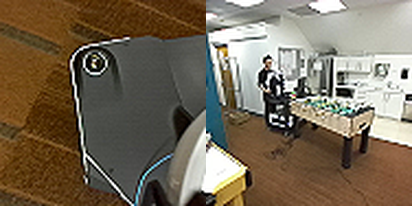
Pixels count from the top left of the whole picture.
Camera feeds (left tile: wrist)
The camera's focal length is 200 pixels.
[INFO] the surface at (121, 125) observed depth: 43 cm
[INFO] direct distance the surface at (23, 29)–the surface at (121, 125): 58 cm
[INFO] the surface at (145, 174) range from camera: 41 cm
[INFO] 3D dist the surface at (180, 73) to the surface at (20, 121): 55 cm
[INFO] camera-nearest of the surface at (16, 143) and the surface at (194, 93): the surface at (194, 93)
